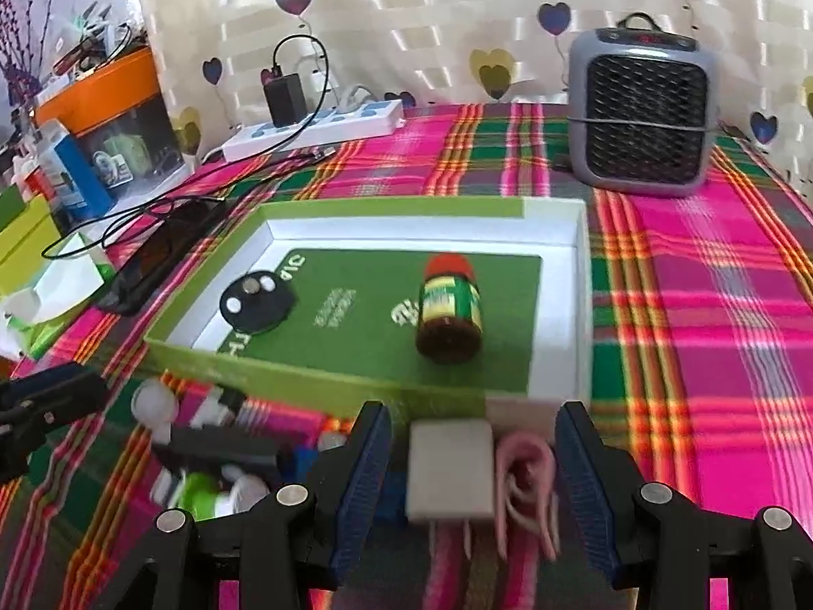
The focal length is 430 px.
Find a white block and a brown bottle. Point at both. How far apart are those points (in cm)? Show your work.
White block: at (450, 478), depth ≈ 14.8 cm
Brown bottle: at (449, 309), depth ≈ 19.3 cm
Difference across the image ≈ 6.2 cm
Depth difference = 19.3 − 14.8 = 4.5 cm
Total distance = √(difference across the image² + depth difference²) = √(6.2² + 4.5²) = 7.7 cm
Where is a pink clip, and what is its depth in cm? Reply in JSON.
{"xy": [528, 481], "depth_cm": 15.0}
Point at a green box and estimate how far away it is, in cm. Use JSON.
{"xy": [335, 378], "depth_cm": 16.6}
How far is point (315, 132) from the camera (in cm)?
47.2
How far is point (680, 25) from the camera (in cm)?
41.1
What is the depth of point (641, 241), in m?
0.271
